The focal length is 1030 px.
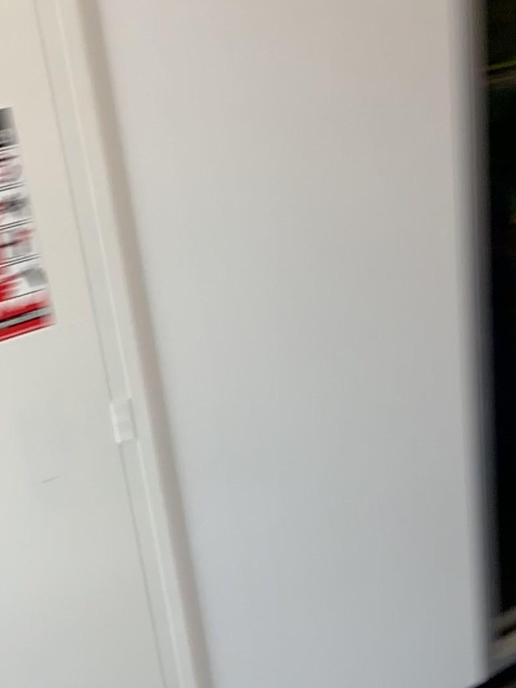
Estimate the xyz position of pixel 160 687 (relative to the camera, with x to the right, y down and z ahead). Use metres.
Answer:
(-0.16, 0.55, 1.64)

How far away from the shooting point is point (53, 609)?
1.48 metres

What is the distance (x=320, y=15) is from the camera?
4.79ft

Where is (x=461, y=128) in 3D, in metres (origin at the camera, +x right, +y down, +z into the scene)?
(0.33, -0.35, 1.67)

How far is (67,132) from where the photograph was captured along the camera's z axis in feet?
4.24

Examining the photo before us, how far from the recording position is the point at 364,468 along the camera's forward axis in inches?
69.5

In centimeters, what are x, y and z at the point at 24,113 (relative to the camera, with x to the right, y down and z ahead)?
(-29, -28, 125)

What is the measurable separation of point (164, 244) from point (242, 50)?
285mm

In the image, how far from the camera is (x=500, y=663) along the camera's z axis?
2.17 m

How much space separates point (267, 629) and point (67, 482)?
19.9 inches

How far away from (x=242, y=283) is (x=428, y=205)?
0.35 metres

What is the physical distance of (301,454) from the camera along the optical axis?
1677 mm

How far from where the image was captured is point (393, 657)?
195 centimetres

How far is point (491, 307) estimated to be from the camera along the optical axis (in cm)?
252

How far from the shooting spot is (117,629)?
1559mm

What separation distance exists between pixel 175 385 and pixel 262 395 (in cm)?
16
